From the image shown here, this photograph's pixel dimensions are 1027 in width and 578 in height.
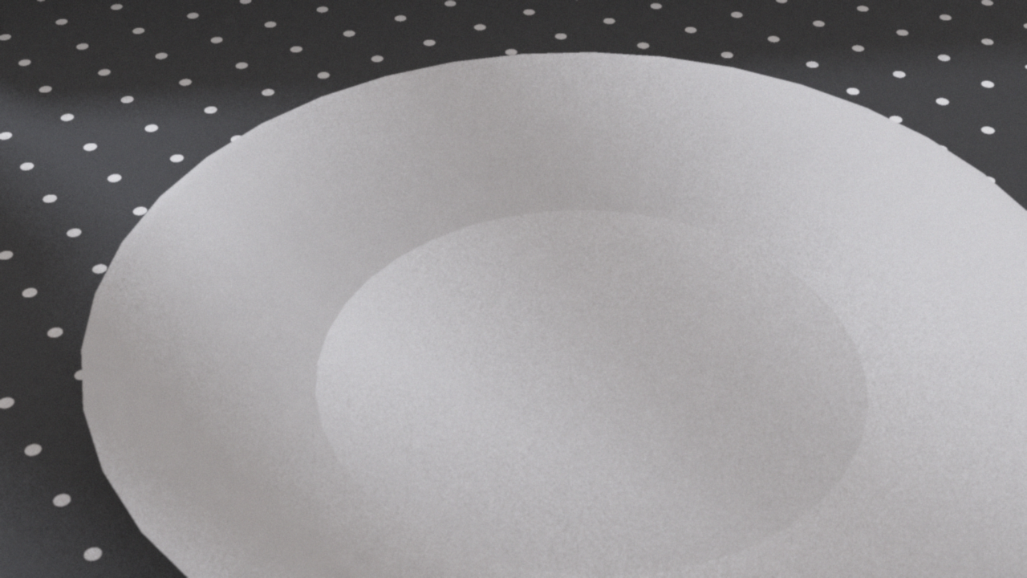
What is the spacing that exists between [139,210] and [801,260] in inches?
5.02

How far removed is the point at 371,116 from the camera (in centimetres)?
31.6

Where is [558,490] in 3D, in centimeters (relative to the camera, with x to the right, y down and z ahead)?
(0.7, 3.1, 25.3)

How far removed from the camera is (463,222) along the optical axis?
12.10 inches

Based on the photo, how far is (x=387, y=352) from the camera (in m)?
0.278

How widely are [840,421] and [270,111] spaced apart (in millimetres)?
145

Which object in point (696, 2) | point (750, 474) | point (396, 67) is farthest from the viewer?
point (696, 2)

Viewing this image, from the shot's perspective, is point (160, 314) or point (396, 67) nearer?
point (160, 314)

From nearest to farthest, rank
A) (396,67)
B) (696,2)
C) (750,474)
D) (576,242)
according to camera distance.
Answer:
1. (750,474)
2. (576,242)
3. (396,67)
4. (696,2)

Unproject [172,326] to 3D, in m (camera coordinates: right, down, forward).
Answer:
(-0.056, 0.006, 0.268)

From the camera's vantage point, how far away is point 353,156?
1.014 ft

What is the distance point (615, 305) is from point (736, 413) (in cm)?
3.4

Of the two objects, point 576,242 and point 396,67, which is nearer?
point 576,242

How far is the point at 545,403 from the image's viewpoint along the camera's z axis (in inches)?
10.56

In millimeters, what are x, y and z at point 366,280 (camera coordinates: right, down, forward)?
(-27, -2, 294)

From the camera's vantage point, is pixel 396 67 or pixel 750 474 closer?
pixel 750 474

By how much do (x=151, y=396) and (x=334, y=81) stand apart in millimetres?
122

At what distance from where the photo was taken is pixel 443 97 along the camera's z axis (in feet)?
1.054

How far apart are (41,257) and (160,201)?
0.106 feet

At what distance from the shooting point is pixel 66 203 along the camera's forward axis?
320mm

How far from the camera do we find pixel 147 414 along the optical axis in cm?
24.9

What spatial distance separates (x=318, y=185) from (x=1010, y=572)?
0.472 ft

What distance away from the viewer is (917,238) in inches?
11.42
